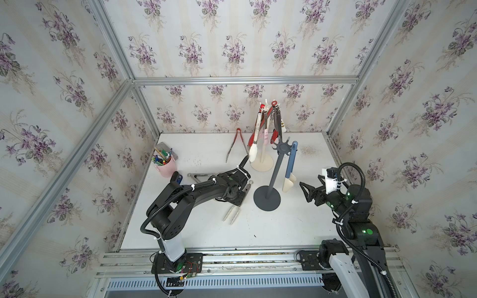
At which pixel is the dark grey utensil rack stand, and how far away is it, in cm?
(267, 198), 92.7 cm
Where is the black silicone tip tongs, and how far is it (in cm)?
(277, 114), 77.2 cm
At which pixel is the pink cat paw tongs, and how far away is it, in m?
(265, 124), 0.774 m
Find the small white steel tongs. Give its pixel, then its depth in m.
(283, 130), 0.874 m
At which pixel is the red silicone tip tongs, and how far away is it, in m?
(274, 134), 0.890 m
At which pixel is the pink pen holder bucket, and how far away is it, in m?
(166, 170), 0.946 m
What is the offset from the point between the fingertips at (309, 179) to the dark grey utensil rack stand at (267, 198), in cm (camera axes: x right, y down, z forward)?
-14.1, 12.8, 19.5
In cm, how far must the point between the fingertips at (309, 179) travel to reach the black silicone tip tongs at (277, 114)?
30.0
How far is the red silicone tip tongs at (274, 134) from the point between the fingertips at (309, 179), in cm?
27.4
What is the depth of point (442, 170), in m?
0.615
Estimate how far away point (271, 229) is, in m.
0.847
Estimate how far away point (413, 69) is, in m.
0.708
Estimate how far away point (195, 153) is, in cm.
113.8
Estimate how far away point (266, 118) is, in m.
0.760
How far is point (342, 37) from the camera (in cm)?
84.7
